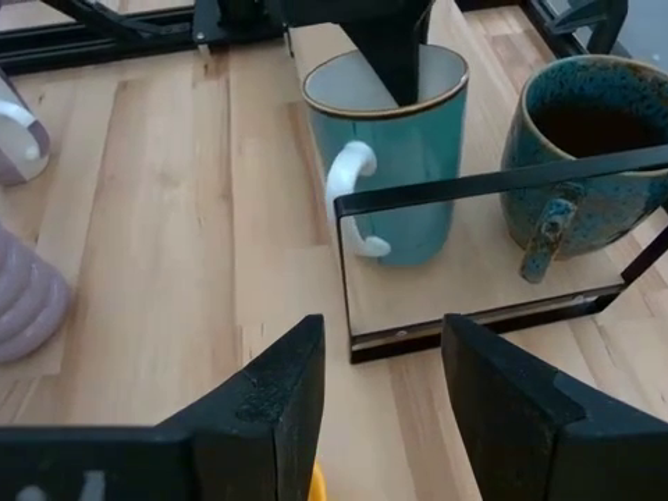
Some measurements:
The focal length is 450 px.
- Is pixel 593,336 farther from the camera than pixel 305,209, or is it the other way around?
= pixel 305,209
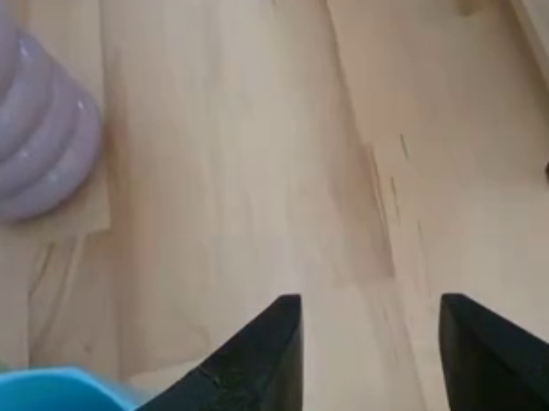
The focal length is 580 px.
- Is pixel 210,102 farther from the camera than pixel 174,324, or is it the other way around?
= pixel 210,102
